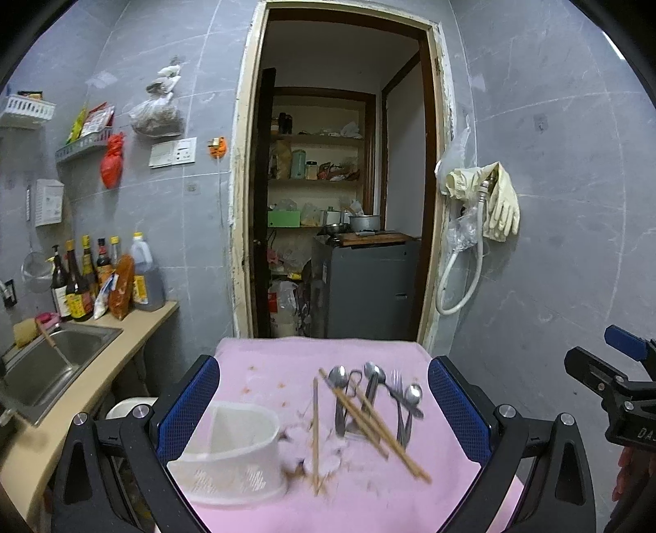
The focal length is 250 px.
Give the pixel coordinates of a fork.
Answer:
(397,386)

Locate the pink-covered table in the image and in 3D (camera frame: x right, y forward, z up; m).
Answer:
[267, 369], at (-0.114, 0.475, -0.167)

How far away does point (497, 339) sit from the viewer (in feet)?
2.26

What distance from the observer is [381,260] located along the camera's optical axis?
1230 mm

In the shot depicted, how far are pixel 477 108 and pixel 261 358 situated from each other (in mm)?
1104

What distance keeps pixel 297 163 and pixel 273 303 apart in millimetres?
1137

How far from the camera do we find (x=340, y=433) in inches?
13.43

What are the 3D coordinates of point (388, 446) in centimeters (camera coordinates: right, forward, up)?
(9.5, 31.2, -23.9)

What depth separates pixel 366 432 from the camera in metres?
0.34

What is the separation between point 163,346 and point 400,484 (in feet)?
3.03

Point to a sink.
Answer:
[53,365]

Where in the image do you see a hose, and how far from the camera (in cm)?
[479,235], 67.4 cm

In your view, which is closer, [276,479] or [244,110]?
[276,479]

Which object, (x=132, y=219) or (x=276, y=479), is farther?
(x=132, y=219)

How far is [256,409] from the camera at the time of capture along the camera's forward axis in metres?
0.23

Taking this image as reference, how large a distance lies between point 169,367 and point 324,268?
886 millimetres

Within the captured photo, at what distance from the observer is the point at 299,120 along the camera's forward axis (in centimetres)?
181.1

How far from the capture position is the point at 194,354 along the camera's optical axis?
84.4 centimetres

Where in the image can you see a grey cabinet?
(365, 287)

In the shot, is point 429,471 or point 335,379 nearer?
point 429,471

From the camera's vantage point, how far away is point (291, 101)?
1.71 m

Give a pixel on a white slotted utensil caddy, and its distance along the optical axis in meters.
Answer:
[230,455], 0.171 meters

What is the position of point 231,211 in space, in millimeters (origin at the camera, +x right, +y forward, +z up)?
(-292, 730, 233)
